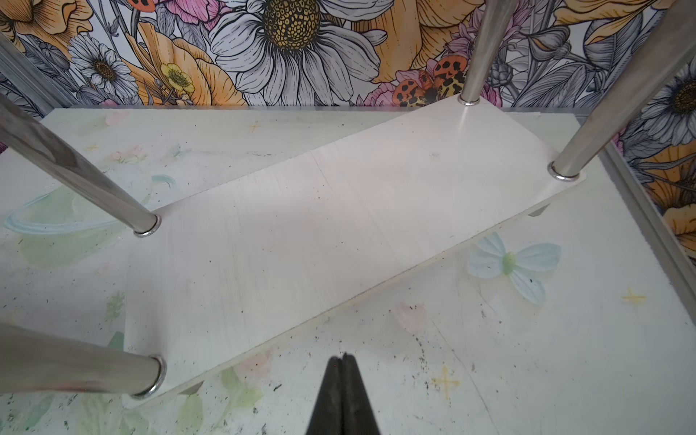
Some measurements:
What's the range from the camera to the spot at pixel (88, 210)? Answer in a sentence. The z-distance from the camera to the spot at pixel (88, 210) is 40cm.
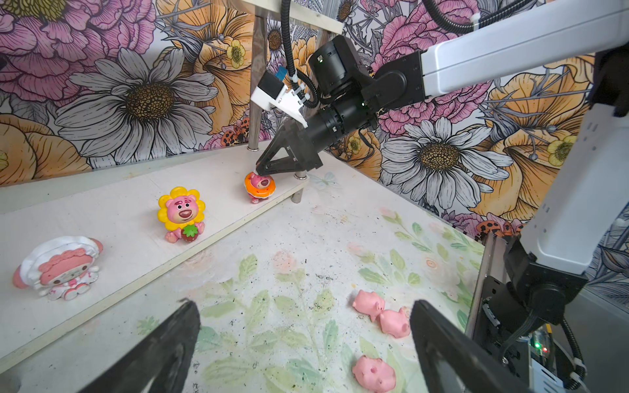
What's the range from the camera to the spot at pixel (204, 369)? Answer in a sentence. The z-distance from the camera to the spot at pixel (204, 369) is 25cm.
